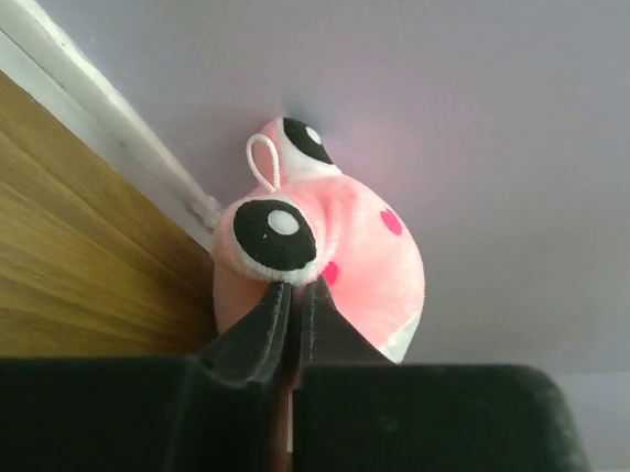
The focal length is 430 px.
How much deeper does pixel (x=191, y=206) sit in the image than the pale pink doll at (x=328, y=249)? Approximately 0.052 m
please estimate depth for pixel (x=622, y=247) Approximately 0.279 m
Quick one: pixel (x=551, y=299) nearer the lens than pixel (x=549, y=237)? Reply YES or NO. NO
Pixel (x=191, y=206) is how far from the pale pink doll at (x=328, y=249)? Approximately 0.083 m
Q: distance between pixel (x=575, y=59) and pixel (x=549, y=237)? Approximately 0.136 m
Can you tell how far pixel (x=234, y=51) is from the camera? Approximately 0.148 m
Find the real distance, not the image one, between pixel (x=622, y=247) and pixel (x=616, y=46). Approximately 0.177 m
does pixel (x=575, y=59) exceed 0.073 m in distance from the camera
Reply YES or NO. YES
